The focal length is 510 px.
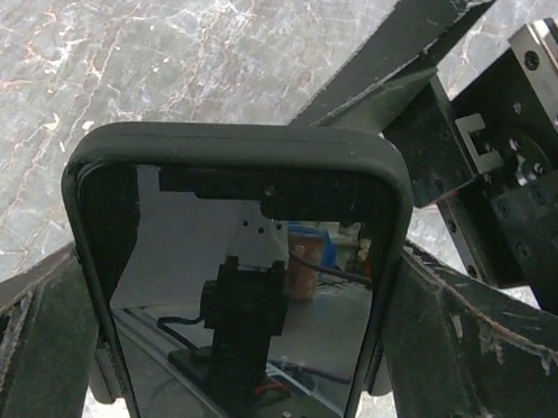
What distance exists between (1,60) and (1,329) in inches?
13.33

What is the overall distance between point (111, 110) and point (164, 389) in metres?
0.253

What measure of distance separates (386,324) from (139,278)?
0.206 feet

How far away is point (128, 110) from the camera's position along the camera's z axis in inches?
14.18

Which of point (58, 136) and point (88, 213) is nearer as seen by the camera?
point (88, 213)

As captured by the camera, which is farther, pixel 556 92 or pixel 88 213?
pixel 556 92

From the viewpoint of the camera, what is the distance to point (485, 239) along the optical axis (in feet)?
0.691

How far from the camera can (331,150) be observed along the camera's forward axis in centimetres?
10.5

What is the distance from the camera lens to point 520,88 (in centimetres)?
16.6

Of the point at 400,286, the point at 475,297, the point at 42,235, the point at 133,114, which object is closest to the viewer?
the point at 475,297

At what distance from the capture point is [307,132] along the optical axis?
109mm

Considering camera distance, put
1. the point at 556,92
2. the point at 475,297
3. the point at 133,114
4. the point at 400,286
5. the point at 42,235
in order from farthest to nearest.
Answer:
the point at 133,114 > the point at 42,235 > the point at 556,92 > the point at 400,286 > the point at 475,297

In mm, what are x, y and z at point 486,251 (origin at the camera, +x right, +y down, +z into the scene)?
(83, 17, 210)

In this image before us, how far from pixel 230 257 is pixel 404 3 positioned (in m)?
0.097

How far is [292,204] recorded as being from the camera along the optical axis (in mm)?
112

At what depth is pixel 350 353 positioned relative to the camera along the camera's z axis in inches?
5.70

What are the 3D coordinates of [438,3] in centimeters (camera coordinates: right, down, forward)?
(4.6, -6.0, 14.7)

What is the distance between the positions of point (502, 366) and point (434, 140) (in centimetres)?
13.4

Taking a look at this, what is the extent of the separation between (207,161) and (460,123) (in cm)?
11.5

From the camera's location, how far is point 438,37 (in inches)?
5.92

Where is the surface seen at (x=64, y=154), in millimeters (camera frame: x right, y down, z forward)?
(-150, -38, 348)

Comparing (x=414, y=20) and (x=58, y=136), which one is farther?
(x=58, y=136)

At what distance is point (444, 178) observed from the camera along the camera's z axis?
7.81 inches
